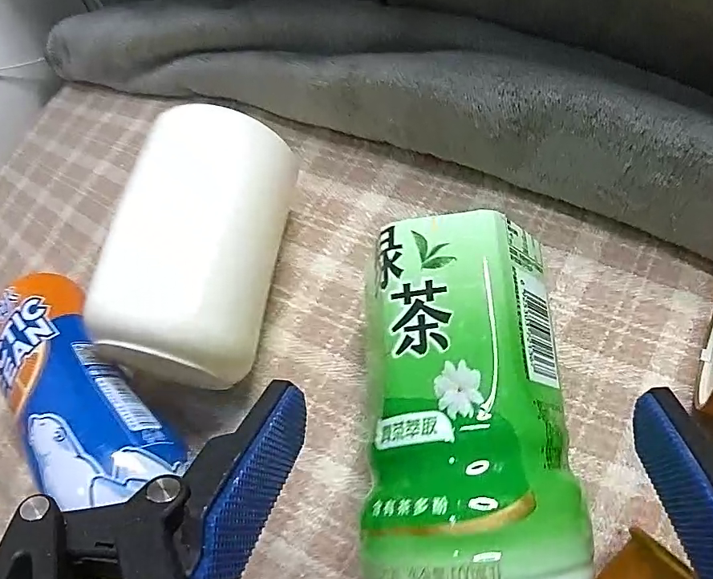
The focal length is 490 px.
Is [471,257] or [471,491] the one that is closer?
[471,491]

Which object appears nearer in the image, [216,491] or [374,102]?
[216,491]

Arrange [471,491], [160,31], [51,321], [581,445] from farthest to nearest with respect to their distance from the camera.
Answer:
[160,31]
[51,321]
[581,445]
[471,491]

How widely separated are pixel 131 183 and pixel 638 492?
222 mm

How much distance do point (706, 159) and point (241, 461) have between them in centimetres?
17.6

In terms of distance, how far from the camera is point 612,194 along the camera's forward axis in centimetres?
17.5

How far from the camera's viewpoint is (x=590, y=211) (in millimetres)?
195

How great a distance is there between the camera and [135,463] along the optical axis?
0.475ft

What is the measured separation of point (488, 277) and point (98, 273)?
137 millimetres

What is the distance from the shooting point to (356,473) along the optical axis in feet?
0.581

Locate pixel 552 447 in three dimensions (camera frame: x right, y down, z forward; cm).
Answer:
(4.9, 4.1, 11.5)

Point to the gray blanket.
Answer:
(543,115)

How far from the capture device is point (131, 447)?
14.8 centimetres

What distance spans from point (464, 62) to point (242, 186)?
0.340 feet

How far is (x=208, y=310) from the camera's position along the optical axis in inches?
6.36

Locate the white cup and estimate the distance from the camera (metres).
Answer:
(198, 243), 0.165 metres

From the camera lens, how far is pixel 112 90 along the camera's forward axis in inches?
13.54

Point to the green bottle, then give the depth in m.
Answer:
(471, 419), 0.117 m

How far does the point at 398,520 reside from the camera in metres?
0.111

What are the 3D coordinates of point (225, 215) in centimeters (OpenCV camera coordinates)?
(-4.8, -2.6, 17.3)
